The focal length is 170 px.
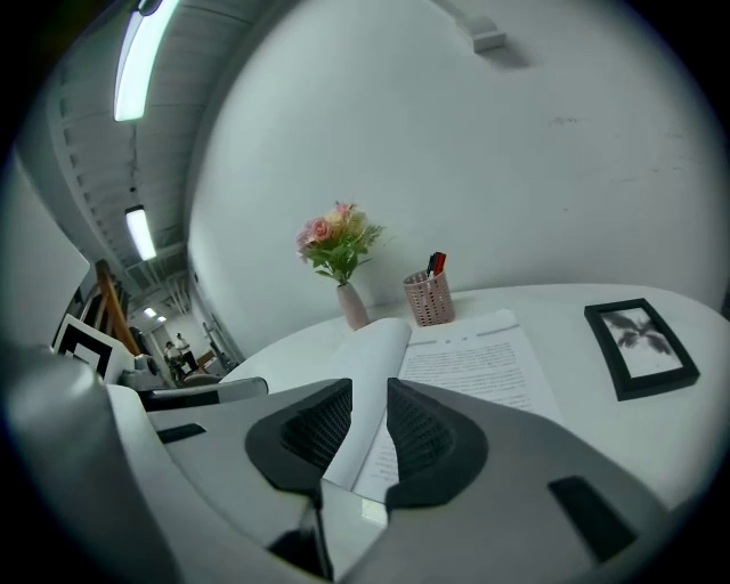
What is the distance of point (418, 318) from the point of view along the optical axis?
0.35 m

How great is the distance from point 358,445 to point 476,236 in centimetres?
44.6

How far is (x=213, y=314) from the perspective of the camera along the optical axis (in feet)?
7.23

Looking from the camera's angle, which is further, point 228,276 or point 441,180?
point 228,276

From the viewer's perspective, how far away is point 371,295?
0.57 meters

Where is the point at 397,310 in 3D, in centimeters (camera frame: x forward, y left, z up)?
(47.7, -8.1, -4.7)

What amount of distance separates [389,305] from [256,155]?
86.1 centimetres

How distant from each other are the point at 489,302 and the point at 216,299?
2522mm

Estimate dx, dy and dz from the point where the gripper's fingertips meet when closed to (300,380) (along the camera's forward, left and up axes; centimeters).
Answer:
(23.3, 14.1, -13.5)

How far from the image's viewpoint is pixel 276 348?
1.956 ft

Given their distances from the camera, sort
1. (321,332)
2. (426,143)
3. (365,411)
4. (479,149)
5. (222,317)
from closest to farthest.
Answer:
1. (365,411)
2. (479,149)
3. (426,143)
4. (321,332)
5. (222,317)

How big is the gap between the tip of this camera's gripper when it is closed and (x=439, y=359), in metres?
0.16

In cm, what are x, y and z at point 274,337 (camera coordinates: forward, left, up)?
(108.3, 64.8, -29.5)

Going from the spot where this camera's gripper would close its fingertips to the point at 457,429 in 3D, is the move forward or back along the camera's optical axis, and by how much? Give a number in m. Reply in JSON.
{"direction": "back", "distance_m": 0.060}

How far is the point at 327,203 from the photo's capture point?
19.75 inches

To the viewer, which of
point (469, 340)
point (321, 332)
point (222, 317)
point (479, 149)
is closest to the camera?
point (469, 340)

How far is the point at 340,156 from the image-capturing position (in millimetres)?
418

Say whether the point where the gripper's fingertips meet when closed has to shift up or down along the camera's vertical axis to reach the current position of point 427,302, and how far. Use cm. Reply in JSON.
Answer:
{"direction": "up", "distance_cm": 3.7}

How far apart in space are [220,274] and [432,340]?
1755 mm

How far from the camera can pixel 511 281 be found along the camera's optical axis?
34.8cm

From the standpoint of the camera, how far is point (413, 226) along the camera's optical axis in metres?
0.42

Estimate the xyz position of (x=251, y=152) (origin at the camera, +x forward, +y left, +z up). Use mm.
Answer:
(565, 536, 652)

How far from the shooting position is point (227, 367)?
273.1 cm

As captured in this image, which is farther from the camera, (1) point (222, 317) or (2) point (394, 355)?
(1) point (222, 317)

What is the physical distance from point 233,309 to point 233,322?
1.039ft

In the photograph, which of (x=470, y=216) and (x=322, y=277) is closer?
(x=470, y=216)

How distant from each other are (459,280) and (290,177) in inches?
25.86
